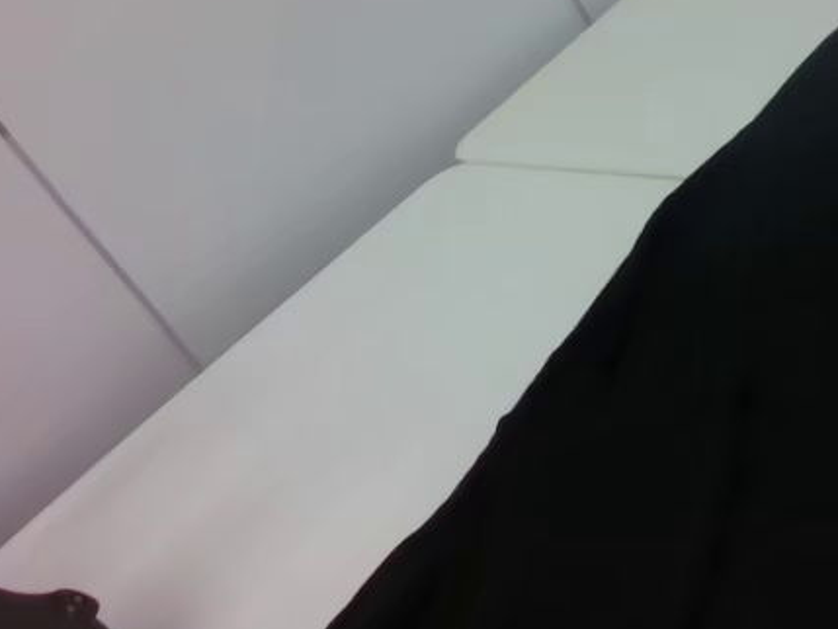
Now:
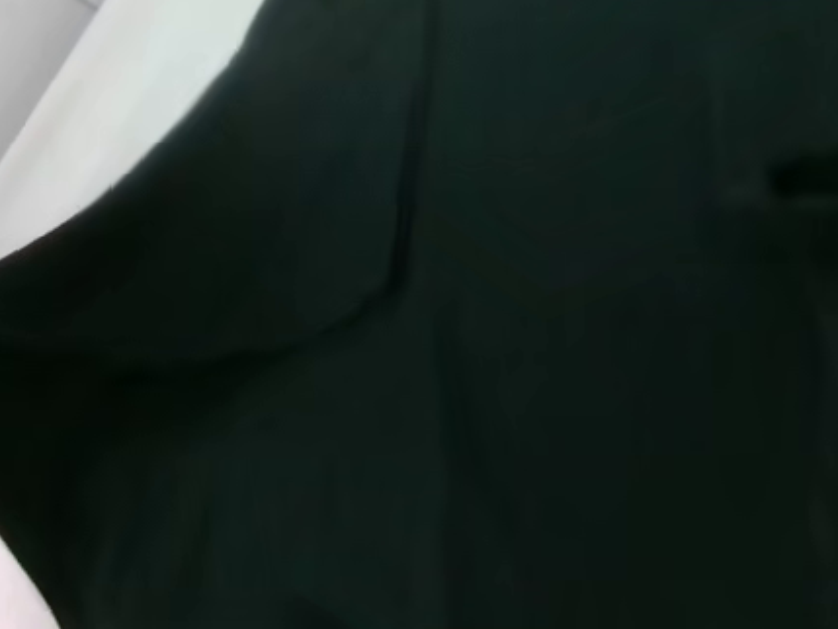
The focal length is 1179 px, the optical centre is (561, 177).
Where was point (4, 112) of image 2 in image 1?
[50, 450]
